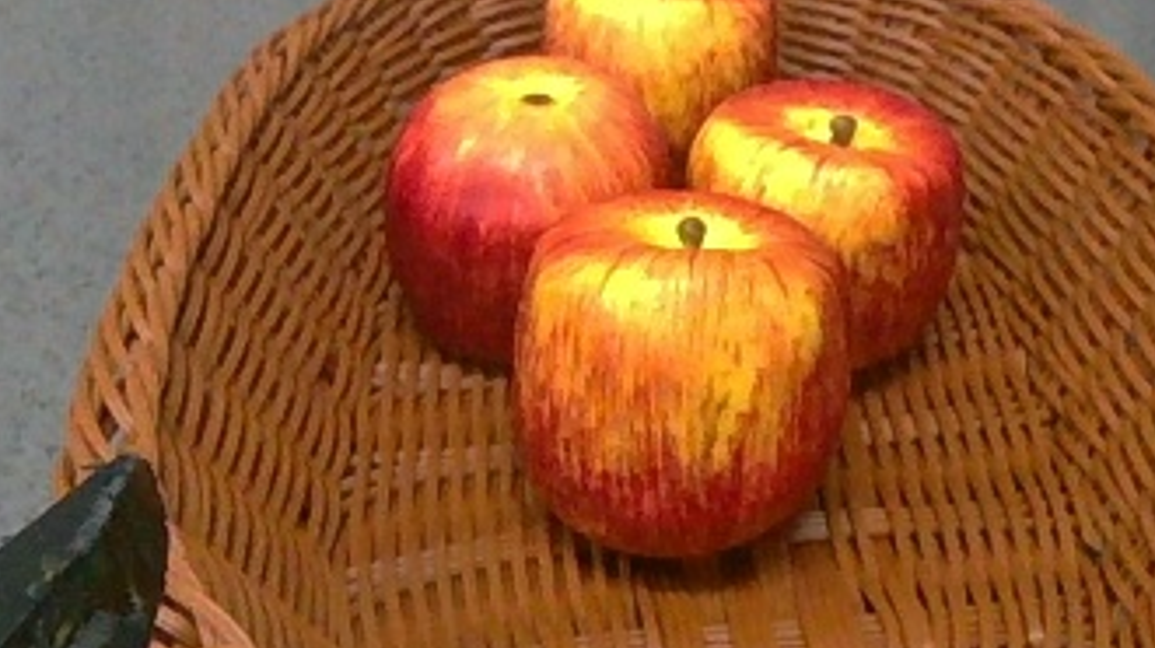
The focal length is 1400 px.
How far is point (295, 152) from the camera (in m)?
0.356
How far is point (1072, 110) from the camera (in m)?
0.368
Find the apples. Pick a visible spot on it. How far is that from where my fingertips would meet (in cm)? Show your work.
Where the fingertips would meet: pixel (723, 479), depth ≈ 10.2 cm
Apples: pixel (680, 373), depth ≈ 25.2 cm
Forward = object depth - fingertip depth = 25.2 - 10.2 = 15.0 cm
Right of the fingertips ≈ 0.5 cm
Down from the fingertips ≈ 1.3 cm
Straight-line distance = √(forward² + right² + down²) = √(15.0² + 0.5² + 1.3²) = 15.1 cm
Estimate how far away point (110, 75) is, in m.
0.508
